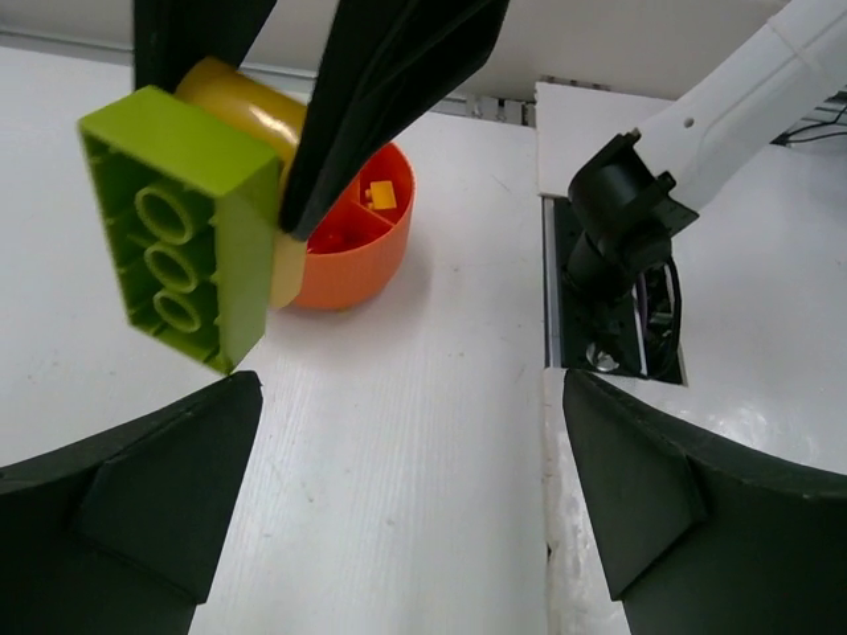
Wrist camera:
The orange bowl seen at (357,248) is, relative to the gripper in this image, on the left.
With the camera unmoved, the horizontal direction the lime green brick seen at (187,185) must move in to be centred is right.
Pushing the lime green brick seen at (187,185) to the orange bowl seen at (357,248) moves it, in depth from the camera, farther
